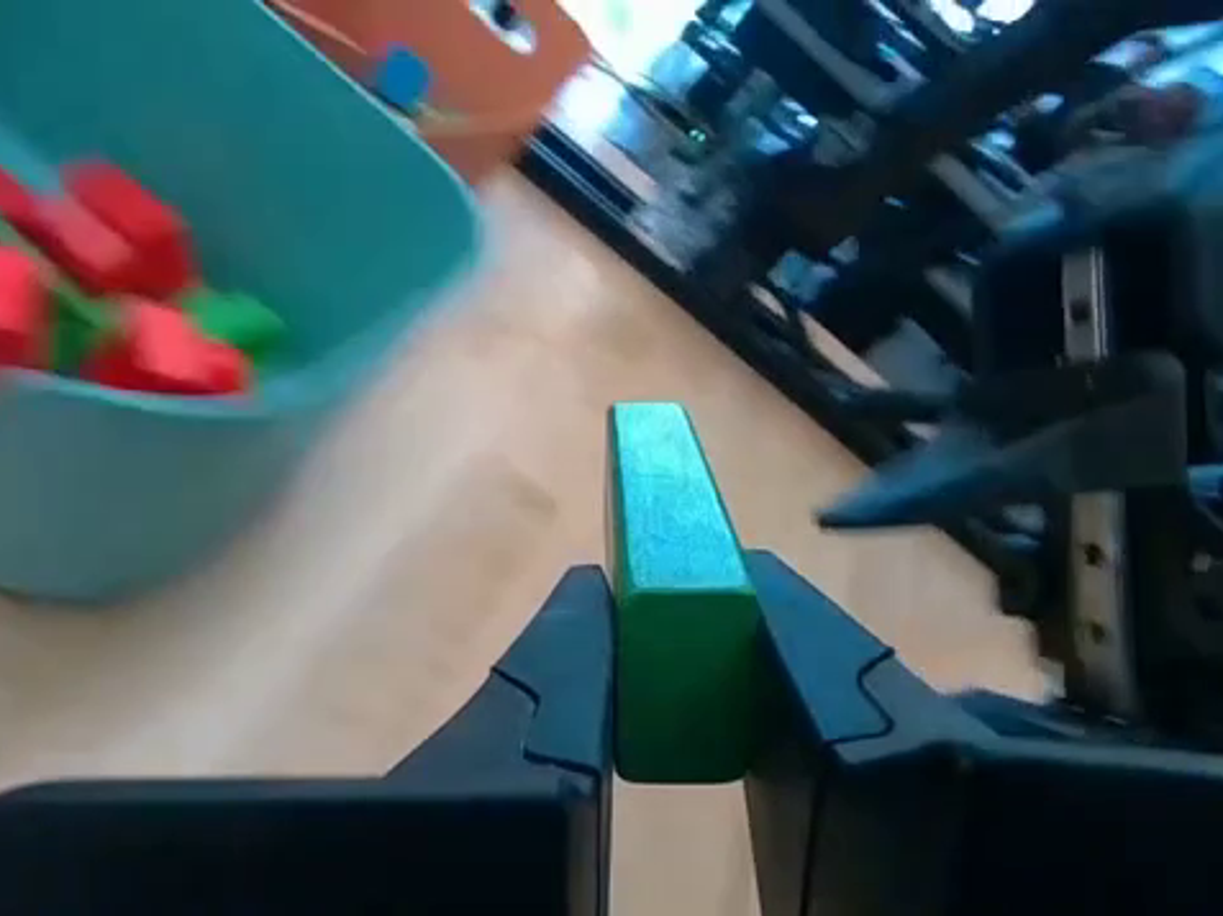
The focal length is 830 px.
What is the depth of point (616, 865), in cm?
30.8
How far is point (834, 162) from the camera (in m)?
0.567
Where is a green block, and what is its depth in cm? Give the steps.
Location: (685, 599)
Edge pixels: (617, 594), (753, 589)
Apparent span = √((753 - 617)² + (594 - 589)²) = 136 px
True span ≈ 1.3 cm
Depth = focal length × true span / apparent span = 830 × 1.3 / 136 = 7.9 cm
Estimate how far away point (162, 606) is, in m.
0.270
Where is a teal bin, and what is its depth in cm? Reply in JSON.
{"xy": [75, 496], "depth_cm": 20.2}
